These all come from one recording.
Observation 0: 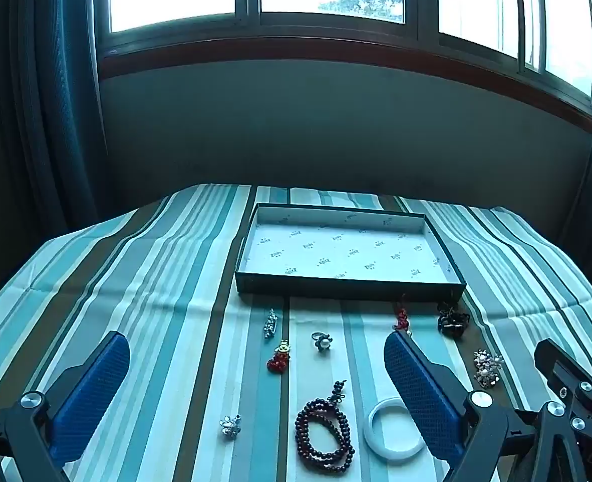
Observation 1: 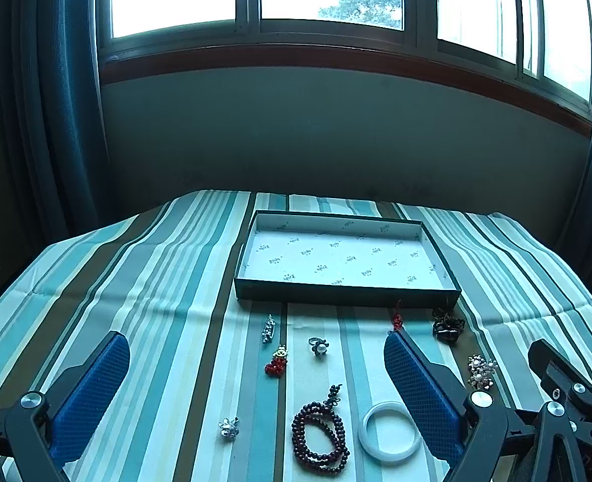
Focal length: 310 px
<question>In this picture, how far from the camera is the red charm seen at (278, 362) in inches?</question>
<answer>12.7 inches</answer>
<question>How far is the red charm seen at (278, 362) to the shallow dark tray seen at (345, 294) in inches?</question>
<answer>5.4 inches</answer>
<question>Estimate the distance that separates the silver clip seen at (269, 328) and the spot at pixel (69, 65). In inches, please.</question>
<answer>33.9 inches</answer>
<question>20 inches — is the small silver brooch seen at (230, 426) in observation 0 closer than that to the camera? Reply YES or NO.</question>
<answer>YES</answer>
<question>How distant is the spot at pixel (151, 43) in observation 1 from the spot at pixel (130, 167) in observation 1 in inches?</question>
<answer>17.7 inches</answer>
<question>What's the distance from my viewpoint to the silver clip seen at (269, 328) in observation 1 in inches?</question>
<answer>14.4 inches</answer>
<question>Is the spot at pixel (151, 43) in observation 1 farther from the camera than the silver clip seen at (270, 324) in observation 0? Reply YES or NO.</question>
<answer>YES</answer>
